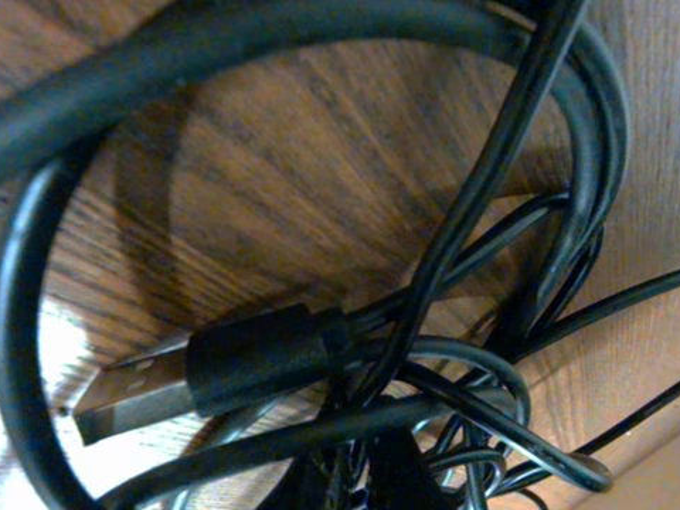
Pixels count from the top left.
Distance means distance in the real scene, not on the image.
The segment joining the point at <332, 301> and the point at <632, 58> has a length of 59 millimeters.
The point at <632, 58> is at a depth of 66 millimeters.
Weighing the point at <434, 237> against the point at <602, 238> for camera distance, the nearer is the point at <434, 237>.
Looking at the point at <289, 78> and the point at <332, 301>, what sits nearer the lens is the point at <289, 78>.
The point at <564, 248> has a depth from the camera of 84 millimeters.
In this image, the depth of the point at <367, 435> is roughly 74 millimeters.
